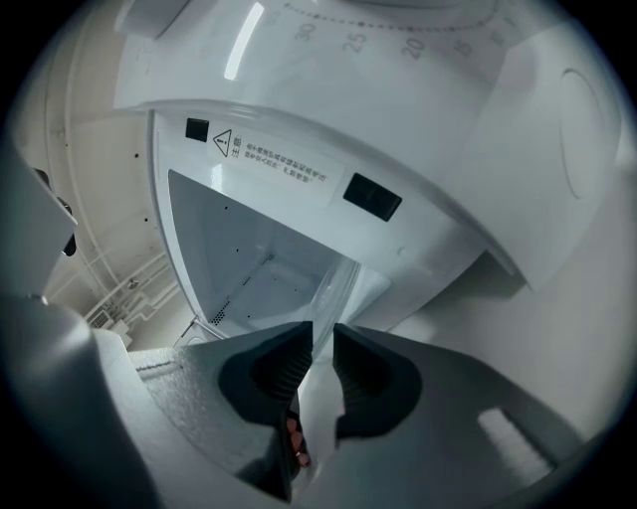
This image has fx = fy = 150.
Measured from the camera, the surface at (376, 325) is 11.4 centimeters away.
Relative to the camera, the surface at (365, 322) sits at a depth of 11.4 centimeters.
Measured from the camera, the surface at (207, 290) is 19.3 centimeters away.
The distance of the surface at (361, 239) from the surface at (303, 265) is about 36.1 centimeters.
